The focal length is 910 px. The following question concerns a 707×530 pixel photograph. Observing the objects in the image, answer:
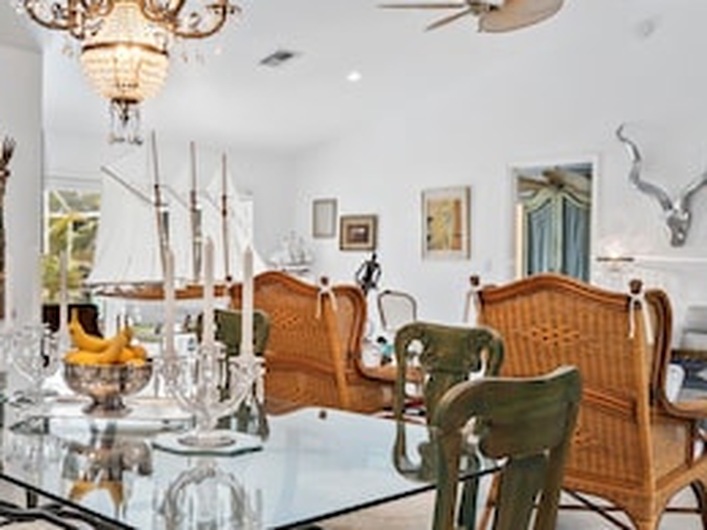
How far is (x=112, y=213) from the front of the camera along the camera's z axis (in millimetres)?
6452

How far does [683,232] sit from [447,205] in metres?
2.32

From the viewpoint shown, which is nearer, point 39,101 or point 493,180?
point 39,101

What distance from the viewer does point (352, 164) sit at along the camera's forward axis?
10.3 metres

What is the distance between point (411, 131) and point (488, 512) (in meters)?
6.39

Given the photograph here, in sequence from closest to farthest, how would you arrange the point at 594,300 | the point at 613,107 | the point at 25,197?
1. the point at 594,300
2. the point at 25,197
3. the point at 613,107

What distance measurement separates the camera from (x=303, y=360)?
4340 millimetres

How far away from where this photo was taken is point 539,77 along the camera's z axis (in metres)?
8.82

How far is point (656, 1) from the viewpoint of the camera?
7.81 m

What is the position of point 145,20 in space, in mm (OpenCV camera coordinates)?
(-630, -740, 2677)

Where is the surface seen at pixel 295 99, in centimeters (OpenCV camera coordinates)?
(-60, -163, 897)

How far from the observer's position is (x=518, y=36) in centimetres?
855

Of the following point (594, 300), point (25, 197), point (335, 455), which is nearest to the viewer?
point (335, 455)

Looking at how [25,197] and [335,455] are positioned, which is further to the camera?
[25,197]

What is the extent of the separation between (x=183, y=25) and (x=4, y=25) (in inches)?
74.0

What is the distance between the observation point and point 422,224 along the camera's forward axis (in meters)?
9.67

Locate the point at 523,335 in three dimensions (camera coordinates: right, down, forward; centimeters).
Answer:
(66, 28, 389)

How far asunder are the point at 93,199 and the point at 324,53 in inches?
121

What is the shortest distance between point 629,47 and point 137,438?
6986 mm

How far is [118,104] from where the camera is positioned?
2.86 meters

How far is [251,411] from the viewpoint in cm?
267

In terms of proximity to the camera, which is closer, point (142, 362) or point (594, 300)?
point (142, 362)

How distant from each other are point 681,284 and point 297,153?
4.54 m
